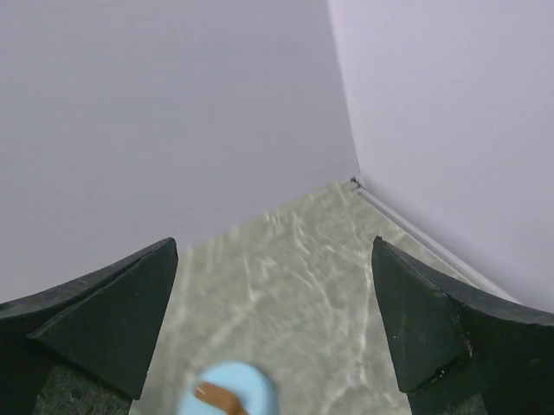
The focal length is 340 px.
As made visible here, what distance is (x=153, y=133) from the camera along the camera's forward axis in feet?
1.808

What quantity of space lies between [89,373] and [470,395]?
0.295 feet

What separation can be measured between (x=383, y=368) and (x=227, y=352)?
0.651 feet

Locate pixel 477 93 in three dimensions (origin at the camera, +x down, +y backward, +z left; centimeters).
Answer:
(-11.9, -35.9, -20.6)

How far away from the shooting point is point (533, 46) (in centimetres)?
28.5

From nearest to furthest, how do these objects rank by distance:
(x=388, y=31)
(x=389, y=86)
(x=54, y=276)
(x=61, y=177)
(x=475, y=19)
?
(x=475, y=19) → (x=388, y=31) → (x=389, y=86) → (x=61, y=177) → (x=54, y=276)

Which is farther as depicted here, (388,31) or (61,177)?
(61,177)

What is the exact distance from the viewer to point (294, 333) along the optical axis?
0.440m

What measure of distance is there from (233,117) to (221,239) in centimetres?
23.2

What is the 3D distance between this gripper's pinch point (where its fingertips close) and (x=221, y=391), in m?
0.284

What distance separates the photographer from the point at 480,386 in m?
0.067

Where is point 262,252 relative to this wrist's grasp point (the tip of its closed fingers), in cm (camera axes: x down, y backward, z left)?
(6.3, -44.2, 3.1)

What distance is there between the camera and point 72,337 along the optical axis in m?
0.078

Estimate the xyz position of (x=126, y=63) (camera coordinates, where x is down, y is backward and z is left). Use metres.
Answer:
(-0.210, -0.496, 0.231)

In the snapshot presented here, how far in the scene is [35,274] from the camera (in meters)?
0.578

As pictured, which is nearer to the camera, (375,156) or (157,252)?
(157,252)

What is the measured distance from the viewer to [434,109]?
0.432 meters

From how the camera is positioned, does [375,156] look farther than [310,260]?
Yes

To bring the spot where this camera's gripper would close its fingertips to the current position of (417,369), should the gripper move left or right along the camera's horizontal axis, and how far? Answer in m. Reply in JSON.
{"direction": "right", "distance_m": 0.044}

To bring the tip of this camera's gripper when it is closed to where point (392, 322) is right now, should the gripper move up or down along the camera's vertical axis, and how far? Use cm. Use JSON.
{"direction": "down", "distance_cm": 2.3}

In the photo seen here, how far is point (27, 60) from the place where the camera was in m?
0.455

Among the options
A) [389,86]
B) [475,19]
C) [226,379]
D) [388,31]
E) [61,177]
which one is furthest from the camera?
[61,177]

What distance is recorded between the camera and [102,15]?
1.516 ft

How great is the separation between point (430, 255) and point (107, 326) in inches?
18.33

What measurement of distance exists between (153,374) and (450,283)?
46.4 centimetres

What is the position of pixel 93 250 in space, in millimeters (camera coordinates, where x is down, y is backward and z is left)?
(79, -597, 335)

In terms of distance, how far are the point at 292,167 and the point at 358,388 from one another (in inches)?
16.27
